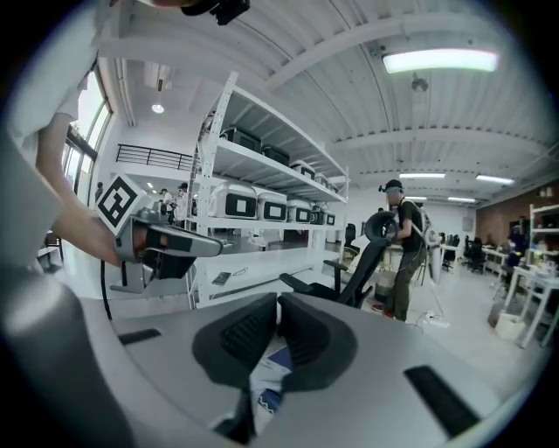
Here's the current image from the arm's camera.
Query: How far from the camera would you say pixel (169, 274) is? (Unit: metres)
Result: About 0.171 metres
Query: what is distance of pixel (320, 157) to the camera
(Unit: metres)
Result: About 1.466 metres
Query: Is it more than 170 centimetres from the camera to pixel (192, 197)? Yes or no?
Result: No
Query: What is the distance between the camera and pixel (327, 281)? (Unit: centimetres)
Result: About 191.1 centimetres
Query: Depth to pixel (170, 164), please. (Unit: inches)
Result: About 176.0 inches
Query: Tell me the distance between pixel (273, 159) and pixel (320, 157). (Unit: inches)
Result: About 30.1 inches
